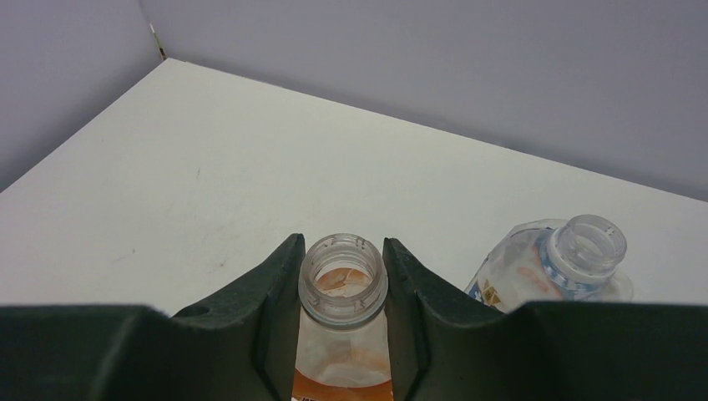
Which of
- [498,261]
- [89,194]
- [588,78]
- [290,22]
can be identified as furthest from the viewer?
[290,22]

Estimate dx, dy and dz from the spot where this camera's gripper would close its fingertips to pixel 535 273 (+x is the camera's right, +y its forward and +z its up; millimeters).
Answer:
(97, 35, -19)

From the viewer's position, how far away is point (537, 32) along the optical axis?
36.6 centimetres

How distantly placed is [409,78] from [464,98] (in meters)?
0.07

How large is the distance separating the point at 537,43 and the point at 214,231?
39.5 centimetres

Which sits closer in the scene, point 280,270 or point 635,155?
point 280,270

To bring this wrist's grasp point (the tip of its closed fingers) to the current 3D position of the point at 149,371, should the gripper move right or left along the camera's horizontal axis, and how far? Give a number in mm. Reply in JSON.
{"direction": "left", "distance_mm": 19}

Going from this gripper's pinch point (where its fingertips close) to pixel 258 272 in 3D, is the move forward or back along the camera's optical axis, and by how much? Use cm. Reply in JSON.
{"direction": "back", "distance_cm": 4.6}

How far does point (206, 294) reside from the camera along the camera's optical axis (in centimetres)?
34.7

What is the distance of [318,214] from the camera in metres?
0.41

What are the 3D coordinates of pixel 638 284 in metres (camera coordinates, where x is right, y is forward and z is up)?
(0.289, 0.361, -0.085)

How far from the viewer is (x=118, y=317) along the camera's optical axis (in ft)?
0.11

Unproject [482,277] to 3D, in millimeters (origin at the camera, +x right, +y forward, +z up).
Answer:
(78, 214, -46)

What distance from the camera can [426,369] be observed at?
0.07m

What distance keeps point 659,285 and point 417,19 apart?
0.37m

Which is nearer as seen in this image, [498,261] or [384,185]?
[498,261]

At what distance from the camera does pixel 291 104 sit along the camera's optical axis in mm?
519

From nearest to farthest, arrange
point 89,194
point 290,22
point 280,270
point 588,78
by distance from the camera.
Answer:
point 280,270
point 588,78
point 89,194
point 290,22

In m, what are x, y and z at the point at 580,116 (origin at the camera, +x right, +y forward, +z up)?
(0.266, 0.416, 0.097)

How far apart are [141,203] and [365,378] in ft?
1.25

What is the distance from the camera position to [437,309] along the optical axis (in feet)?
0.25

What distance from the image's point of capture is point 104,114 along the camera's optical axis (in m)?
0.50

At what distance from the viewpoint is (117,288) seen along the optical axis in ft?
1.14

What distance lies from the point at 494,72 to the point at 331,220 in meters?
0.25

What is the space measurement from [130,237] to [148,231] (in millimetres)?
18

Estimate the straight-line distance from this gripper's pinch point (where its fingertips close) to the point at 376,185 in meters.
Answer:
0.29
